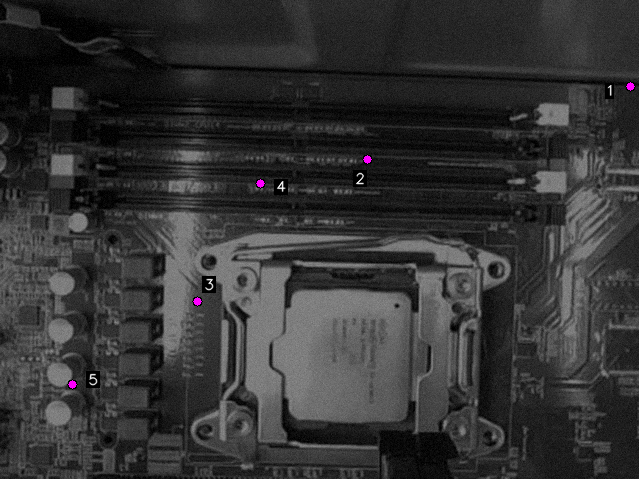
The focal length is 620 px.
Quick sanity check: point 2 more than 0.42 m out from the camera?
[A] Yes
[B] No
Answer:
B
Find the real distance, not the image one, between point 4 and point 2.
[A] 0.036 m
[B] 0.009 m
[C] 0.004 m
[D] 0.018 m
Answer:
A
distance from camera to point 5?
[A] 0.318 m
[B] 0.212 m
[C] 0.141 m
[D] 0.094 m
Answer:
B
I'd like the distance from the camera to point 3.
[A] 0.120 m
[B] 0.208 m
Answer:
B
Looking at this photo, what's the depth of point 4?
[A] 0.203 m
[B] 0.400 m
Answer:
A
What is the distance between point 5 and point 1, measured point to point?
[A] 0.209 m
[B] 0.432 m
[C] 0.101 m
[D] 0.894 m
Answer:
A
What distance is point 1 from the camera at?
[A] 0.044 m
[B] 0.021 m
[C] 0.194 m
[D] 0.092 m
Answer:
C
